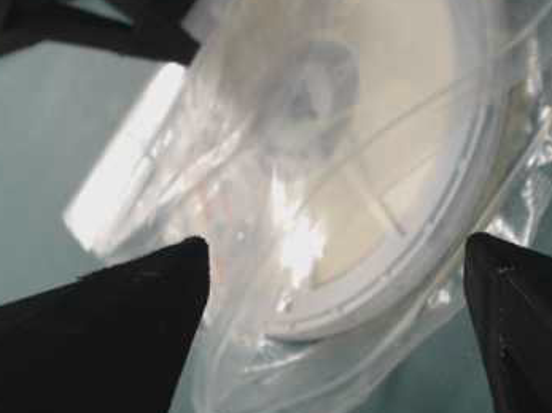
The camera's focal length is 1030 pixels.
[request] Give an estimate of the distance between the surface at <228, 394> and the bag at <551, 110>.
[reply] 16.0 cm
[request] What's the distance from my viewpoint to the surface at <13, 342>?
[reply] 10.5 cm
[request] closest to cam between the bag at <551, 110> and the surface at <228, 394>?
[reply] the bag at <551, 110>
